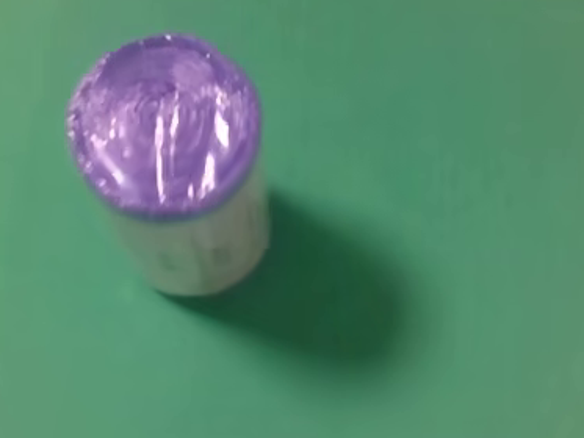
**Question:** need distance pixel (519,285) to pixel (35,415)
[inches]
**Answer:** Close to 8.3 inches.

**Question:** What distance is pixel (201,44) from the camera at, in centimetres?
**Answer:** Looks like 31.9 centimetres.

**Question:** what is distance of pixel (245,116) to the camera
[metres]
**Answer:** Depth: 0.308 metres.

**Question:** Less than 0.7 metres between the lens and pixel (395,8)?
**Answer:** yep

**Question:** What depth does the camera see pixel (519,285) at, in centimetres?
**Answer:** Somewhere near 41.7 centimetres.

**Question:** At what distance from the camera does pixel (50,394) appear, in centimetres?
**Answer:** Depth: 39.4 centimetres.

